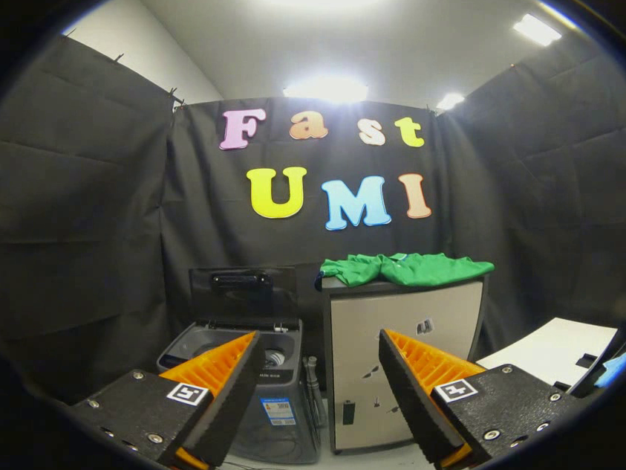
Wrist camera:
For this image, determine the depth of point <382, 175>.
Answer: 130.2 centimetres.
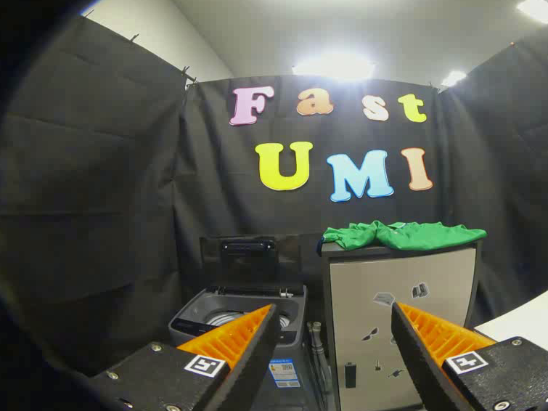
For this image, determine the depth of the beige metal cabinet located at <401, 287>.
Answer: 43.7 centimetres.
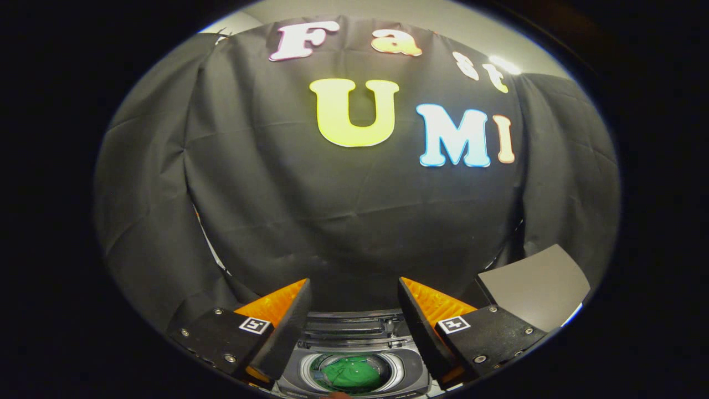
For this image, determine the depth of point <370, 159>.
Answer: 63.1 centimetres.
